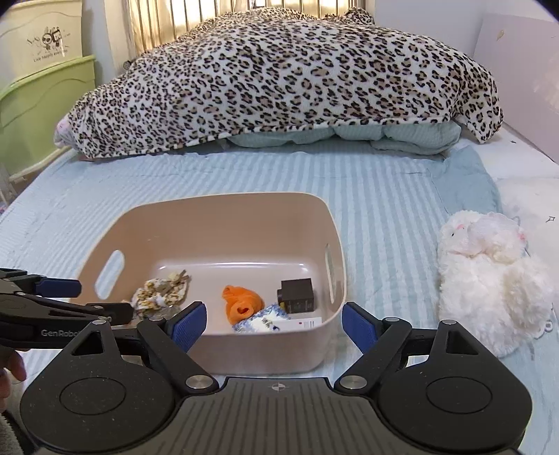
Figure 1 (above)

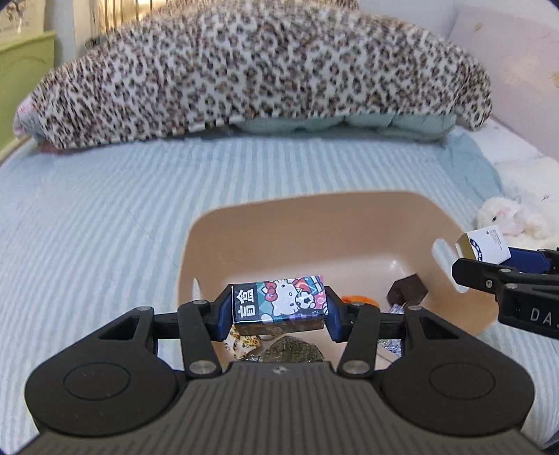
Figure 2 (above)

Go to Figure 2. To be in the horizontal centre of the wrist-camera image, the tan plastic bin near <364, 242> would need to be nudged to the left.
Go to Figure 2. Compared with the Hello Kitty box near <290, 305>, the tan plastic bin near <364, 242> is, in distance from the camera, farther.
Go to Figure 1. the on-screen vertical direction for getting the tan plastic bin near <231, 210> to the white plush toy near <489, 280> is down
